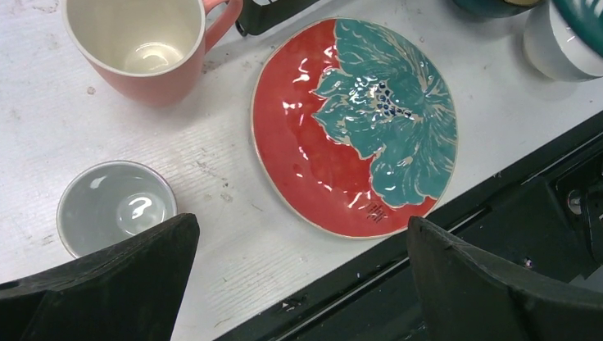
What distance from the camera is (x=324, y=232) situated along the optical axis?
346 millimetres

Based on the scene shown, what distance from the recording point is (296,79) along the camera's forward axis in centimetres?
33.9

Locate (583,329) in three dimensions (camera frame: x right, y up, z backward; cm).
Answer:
(4.1, -2.3, -4.9)

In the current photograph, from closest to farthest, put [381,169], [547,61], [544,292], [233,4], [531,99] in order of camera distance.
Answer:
[544,292] < [233,4] < [381,169] < [547,61] < [531,99]

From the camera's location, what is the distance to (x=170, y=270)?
0.123m

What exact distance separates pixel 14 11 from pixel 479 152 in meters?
0.468

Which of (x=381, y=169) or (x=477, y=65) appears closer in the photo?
(x=381, y=169)

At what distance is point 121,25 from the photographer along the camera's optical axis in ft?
0.900

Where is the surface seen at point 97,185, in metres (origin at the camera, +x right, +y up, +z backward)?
(-0.131, -0.010, -0.231)

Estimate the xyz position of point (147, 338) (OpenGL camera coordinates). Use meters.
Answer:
(-0.046, -0.051, -0.106)

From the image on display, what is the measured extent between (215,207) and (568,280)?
427 mm

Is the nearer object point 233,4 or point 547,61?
point 233,4

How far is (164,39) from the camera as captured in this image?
31.8cm

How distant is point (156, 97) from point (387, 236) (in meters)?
0.252

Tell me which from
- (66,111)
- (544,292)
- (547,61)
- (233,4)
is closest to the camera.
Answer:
(544,292)

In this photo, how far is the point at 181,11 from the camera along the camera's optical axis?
263 millimetres

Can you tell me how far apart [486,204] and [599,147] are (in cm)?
20.1

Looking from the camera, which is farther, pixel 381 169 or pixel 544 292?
pixel 381 169

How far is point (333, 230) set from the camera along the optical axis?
0.327 m

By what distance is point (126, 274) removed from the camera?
3.72 inches

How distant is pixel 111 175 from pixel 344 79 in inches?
9.03

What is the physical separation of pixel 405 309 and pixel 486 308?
308 millimetres

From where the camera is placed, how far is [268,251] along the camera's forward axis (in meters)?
0.330
